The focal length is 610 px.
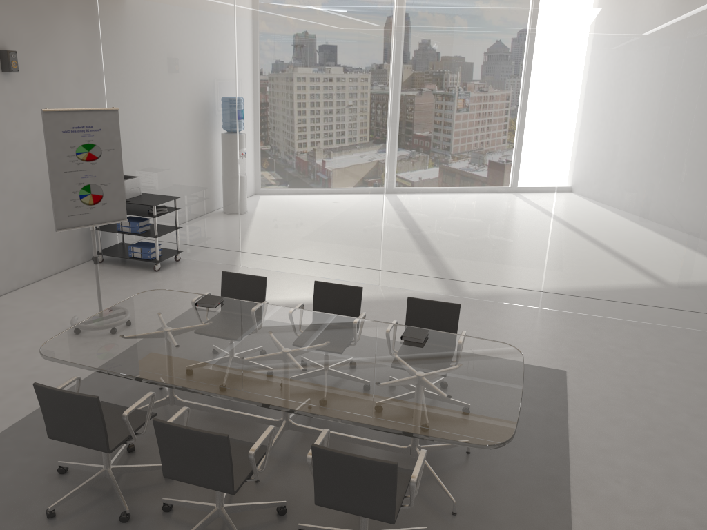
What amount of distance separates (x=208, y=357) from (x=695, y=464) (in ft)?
11.1

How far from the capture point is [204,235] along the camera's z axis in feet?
26.2

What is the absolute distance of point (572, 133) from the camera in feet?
20.7

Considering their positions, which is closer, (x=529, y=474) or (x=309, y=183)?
(x=529, y=474)

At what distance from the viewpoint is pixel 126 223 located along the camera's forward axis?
24.9 feet

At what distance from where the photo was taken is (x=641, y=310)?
660 centimetres

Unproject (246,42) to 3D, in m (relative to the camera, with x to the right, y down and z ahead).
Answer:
(-1.24, -2.58, 7.08)

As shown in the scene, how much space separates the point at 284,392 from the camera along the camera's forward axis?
139 inches

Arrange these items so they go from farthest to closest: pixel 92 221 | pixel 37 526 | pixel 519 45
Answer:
pixel 519 45 > pixel 92 221 > pixel 37 526

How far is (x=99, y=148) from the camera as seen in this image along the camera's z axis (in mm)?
5540

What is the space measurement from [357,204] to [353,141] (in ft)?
2.40

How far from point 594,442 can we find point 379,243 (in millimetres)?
3556

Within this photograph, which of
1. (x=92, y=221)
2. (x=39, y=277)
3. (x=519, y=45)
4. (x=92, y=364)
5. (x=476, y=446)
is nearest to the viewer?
(x=476, y=446)

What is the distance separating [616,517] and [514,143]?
3.98 metres

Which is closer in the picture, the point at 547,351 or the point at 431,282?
the point at 547,351

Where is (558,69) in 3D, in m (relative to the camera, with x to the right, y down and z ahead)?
(2.06, -1.97, 6.18)

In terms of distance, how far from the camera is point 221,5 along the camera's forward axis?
23.1ft

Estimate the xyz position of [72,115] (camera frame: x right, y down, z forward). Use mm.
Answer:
(-2436, -1294, 5302)

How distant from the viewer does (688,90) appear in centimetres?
588

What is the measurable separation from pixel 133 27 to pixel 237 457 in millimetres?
6019

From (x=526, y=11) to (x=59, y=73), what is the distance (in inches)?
206

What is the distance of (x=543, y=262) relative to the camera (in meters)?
6.77

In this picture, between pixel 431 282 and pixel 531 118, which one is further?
pixel 431 282
